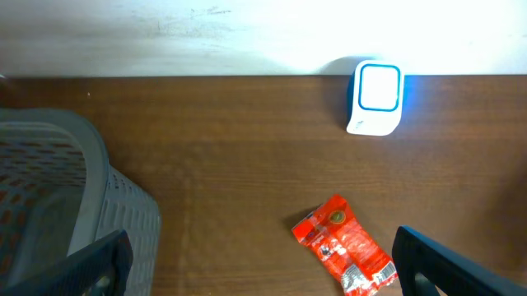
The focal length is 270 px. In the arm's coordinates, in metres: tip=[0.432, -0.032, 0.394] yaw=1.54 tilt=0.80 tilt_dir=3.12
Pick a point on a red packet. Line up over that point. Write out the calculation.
Red packet: pixel (330, 233)
Going straight down, the gripper lands at: (263, 245)
Gap right in the image: about 0.113 m
Gap up in the image: about 0.020 m
Image right, in the arm's axes = (cos(yaw), sin(yaw)) = (cos(1.54), sin(1.54)) = (0.031, 1.000)
Image up, in the arm's axes = (-sin(yaw), cos(yaw)) = (-1.000, 0.031)
Move = gap right * image right + gap up * image up = 0.113 * (0.031, 1.000) + 0.020 * (-1.000, 0.031) = (-0.016, 0.114) m
Target = tip + move = (0.432, -0.032) + (-0.016, 0.114) = (0.416, 0.082) m
Distance to move = sqrt((-0.016)^2 + 0.114^2) = 0.115 m
Lined up to begin with (within 0.02 m)? 0.115 >= 0.02, so no
